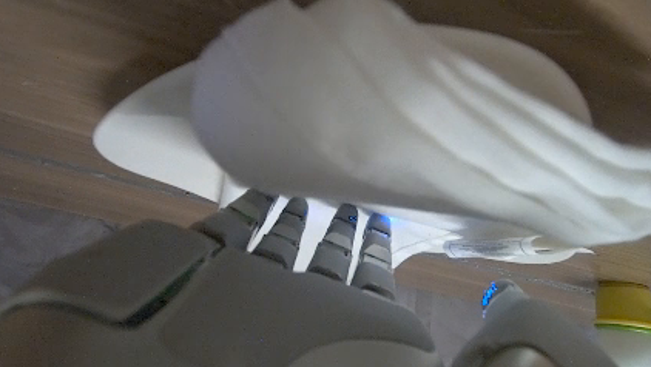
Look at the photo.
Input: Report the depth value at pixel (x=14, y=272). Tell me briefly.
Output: Maybe 19.0 inches.
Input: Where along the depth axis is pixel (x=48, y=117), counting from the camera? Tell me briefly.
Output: 8.4 inches from the camera.
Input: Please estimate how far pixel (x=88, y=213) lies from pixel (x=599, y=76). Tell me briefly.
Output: About 22.6 inches apart.
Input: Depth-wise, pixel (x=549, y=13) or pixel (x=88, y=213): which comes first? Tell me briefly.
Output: That's pixel (x=549, y=13).
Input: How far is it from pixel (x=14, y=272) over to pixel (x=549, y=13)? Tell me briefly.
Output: roughly 25.0 inches
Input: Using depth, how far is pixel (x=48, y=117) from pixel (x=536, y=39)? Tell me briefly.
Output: Around 10.0 inches.
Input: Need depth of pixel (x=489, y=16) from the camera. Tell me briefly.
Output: The camera is 3.5 inches from pixel (x=489, y=16).
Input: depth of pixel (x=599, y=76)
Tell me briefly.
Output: I'd estimate 3.8 inches.
